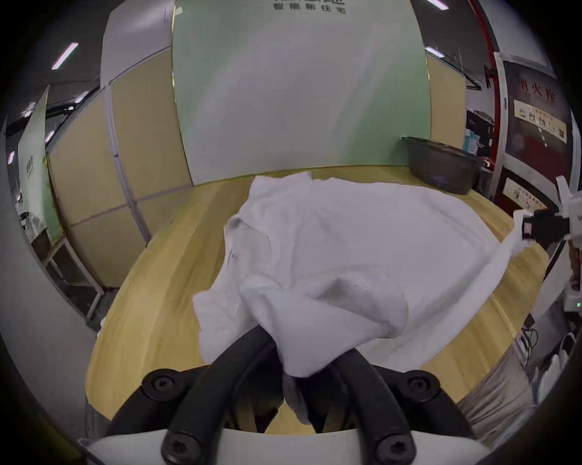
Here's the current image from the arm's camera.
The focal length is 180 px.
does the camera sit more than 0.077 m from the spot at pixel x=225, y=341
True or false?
True
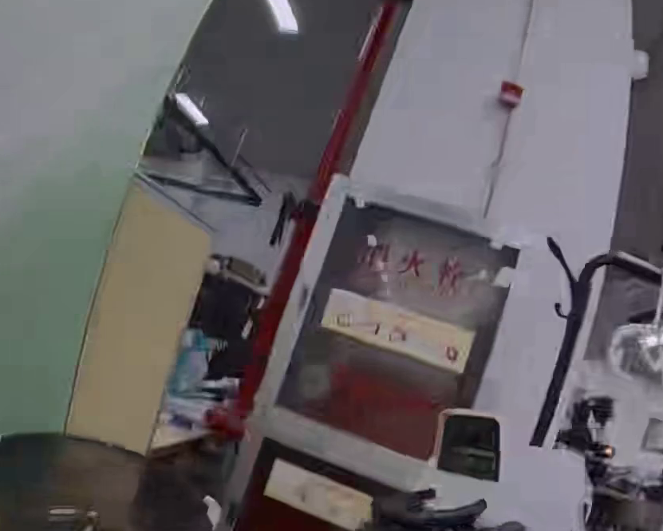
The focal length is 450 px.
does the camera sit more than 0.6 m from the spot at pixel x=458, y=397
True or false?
True
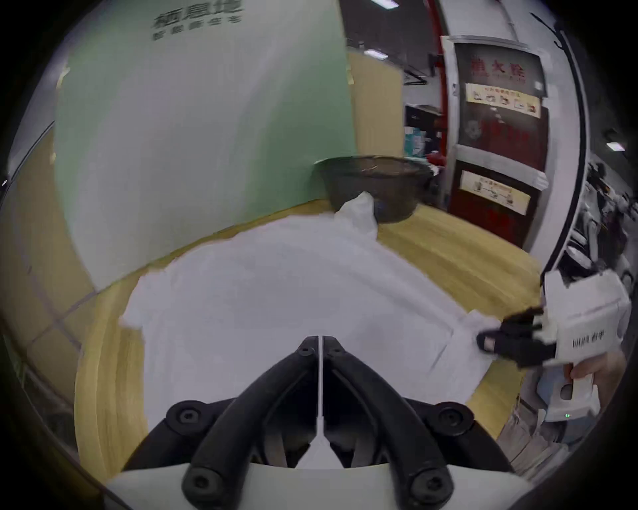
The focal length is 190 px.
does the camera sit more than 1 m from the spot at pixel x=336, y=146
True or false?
False
